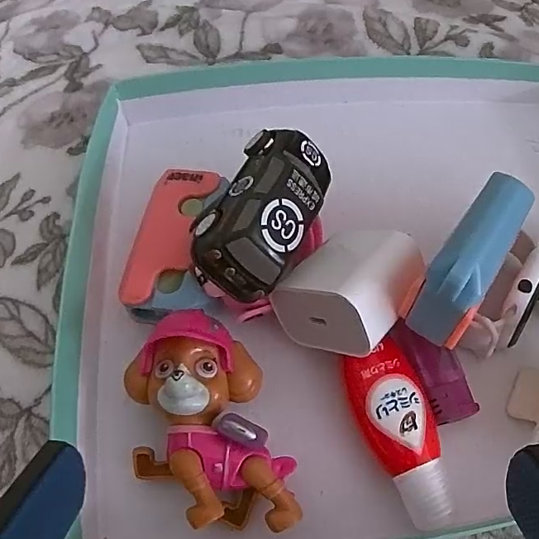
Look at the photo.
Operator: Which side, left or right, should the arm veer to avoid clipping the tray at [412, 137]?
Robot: left
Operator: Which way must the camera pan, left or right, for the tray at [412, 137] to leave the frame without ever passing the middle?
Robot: left
